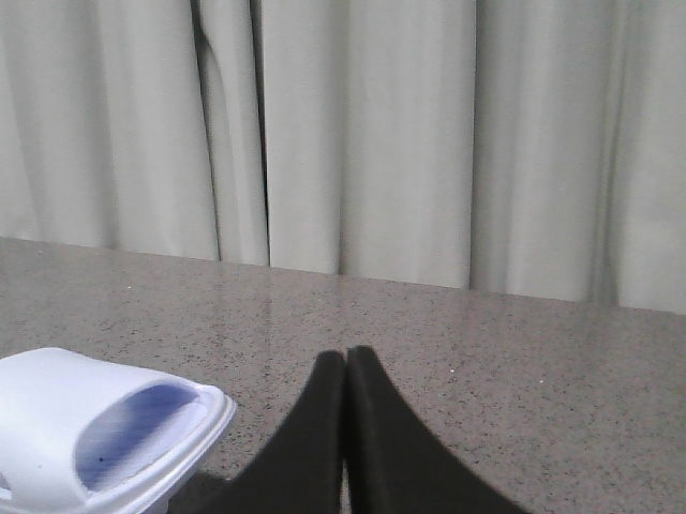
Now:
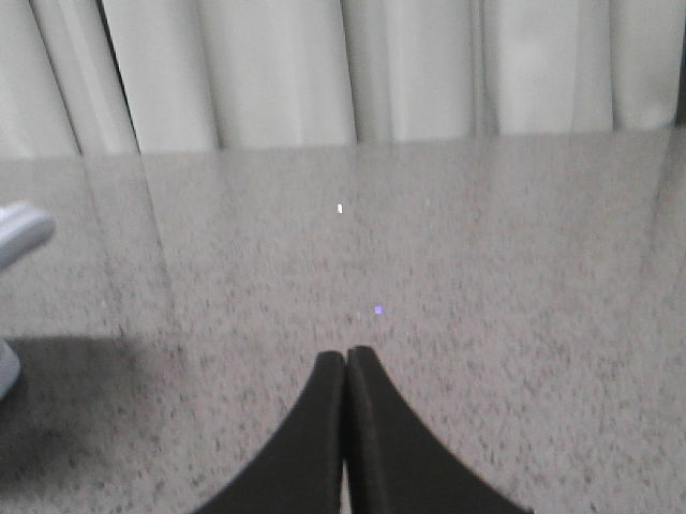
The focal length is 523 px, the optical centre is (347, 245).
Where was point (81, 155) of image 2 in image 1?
[220, 260]
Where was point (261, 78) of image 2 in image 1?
[388, 218]
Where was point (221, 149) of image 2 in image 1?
[341, 274]
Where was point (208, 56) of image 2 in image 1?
[345, 193]
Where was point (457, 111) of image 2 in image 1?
[574, 277]
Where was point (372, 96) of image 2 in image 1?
[490, 249]
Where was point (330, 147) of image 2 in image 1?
[443, 290]
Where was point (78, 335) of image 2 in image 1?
[215, 478]
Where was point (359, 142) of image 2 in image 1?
[471, 288]
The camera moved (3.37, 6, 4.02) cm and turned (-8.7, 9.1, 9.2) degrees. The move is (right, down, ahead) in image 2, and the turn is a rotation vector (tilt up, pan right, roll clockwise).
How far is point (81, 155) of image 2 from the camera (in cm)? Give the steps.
Same point in image 1: (220, 260)
Lens distortion: small
With the camera's turn undone = (220, 260) rotated by (8.7, -9.1, -9.2) degrees = (125, 207)
Shift in y = 207 - 155 = 52 px
Pixels from centre = 207 - 245 = -38 px
Depth = (focal length * move down - pixels from centre * move ahead) / shift = (523 * 6 - (-38) * 4.02) / 52 = (3138 - (-152.76)) / 52 = 3290.76 / 52 = 63.3 cm
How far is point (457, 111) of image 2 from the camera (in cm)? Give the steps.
Same point in image 1: (574, 277)
Lens distortion: small
With the camera's turn undone = (574, 277) rotated by (8.7, -9.1, -9.2) degrees = (478, 169)
Shift in y = 169 - 111 = 58 px
Pixels from centre = 169 - 245 = -76 px
Depth = (focal length * move down - pixels from centre * move ahead) / shift = (523 * 6 - (-76) * 4.02) / 58 = (3138 - (-305.52)) / 58 = 3443.52 / 58 = 59.4 cm
